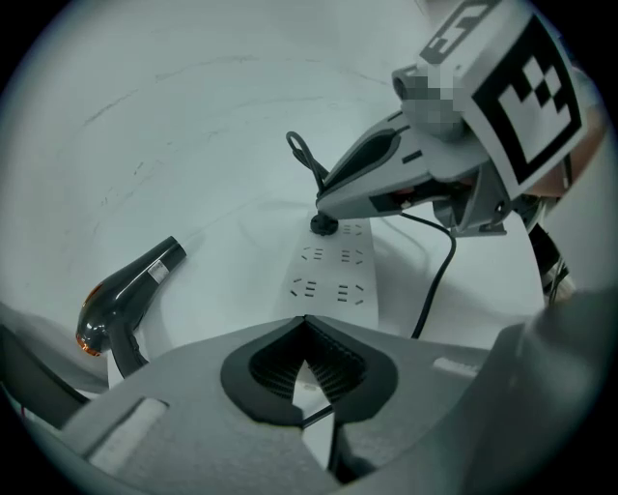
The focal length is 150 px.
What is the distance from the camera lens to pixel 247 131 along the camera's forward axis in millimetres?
245

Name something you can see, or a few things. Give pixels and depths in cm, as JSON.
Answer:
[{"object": "black plug", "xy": [323, 224], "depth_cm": 17.1}]

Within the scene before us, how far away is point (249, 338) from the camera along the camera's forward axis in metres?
0.072

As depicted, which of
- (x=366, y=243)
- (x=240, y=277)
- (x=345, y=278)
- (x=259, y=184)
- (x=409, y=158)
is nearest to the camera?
(x=409, y=158)

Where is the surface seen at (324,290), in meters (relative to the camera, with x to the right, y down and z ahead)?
(0.016, 0.042, 0.135)

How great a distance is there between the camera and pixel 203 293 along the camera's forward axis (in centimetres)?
17.1

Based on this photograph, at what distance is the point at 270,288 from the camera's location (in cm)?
16.9

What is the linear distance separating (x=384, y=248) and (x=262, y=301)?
0.541 feet

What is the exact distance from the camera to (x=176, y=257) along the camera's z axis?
0.192m

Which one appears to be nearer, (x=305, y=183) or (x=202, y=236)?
(x=202, y=236)

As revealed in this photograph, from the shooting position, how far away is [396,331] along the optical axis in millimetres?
111

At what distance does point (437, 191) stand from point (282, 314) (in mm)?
153

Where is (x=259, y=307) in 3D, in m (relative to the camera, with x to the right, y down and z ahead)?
(-0.055, 0.069, 0.152)

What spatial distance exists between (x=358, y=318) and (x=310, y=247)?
0.288 ft

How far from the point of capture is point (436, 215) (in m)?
0.099

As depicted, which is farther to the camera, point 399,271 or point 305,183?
point 305,183

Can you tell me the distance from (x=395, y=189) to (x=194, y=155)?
32.4 cm

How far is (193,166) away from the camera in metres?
0.214
